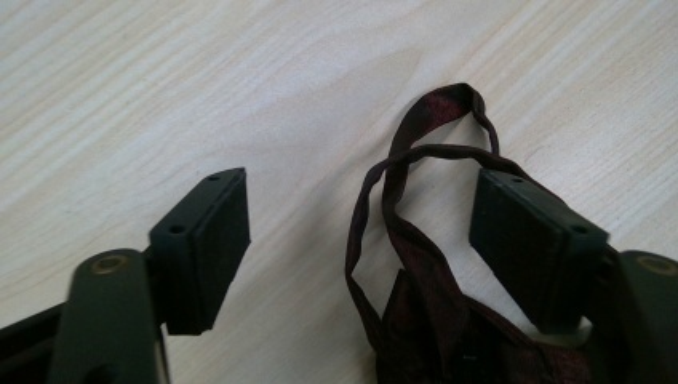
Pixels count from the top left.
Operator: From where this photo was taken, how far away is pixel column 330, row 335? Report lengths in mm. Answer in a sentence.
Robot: In this image, the depth of pixel column 330, row 335 is roughly 127 millimetres.
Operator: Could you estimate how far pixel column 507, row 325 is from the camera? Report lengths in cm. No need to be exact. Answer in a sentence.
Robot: In camera coordinates, pixel column 507, row 325 has a depth of 11 centimetres.
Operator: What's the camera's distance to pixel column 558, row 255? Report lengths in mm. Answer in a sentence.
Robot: The z-distance from the camera to pixel column 558, row 255 is 71 millimetres.
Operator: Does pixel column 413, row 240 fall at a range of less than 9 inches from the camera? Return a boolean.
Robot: true
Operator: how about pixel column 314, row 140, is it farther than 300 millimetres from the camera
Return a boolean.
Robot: false
